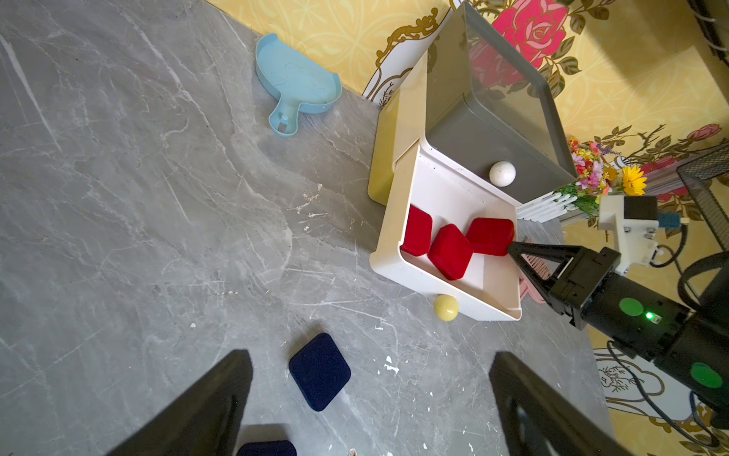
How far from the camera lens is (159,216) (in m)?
0.271

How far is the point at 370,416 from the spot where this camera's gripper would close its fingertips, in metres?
0.273

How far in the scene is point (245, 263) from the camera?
29.7cm

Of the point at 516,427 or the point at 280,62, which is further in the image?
the point at 280,62

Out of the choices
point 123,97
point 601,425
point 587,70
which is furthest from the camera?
point 601,425

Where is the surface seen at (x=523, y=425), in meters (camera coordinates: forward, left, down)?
(0.081, -0.049, 0.061)

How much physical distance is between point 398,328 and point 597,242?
717mm

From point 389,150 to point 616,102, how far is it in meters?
0.480

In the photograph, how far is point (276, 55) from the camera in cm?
42.4

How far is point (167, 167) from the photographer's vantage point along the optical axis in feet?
0.953

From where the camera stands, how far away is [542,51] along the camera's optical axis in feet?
1.435

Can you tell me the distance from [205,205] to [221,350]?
0.151 metres

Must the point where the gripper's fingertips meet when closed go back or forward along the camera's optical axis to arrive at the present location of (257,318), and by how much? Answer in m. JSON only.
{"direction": "forward", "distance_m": 0.189}

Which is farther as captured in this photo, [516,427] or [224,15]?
[224,15]

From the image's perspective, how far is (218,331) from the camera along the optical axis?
26.2cm

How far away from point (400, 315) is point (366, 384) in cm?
9.8

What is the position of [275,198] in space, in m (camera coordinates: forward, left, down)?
(0.343, 0.123, -0.029)

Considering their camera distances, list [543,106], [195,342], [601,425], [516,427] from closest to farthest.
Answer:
[516,427] < [195,342] < [543,106] < [601,425]

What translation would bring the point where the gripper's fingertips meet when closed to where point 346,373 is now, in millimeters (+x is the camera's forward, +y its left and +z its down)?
(194, 23, 112)

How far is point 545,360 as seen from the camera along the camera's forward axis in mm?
516

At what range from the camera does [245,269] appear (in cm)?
29.5

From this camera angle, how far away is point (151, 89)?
1.019ft

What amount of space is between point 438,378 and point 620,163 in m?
0.671

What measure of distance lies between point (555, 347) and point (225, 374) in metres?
0.677

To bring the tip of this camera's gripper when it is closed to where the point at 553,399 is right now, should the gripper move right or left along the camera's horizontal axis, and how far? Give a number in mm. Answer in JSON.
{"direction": "right", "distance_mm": 51}

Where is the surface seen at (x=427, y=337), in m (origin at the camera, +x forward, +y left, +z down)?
(0.389, -0.092, 0.166)

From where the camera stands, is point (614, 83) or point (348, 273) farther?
point (614, 83)
